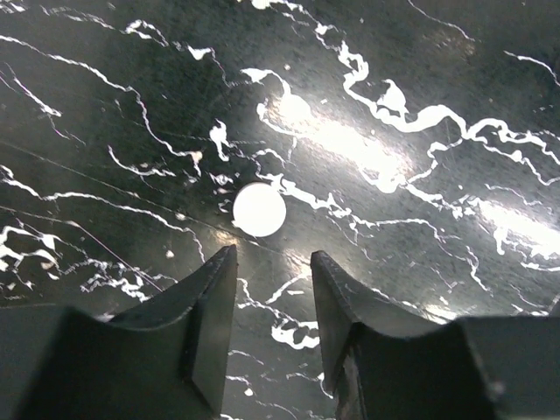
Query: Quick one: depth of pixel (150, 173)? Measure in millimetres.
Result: 206
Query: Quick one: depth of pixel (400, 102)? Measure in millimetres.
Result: 211
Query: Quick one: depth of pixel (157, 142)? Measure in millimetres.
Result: 202
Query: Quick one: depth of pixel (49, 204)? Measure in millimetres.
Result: 205
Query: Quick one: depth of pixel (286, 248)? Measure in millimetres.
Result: 230
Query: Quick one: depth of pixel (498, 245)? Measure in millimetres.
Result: 248
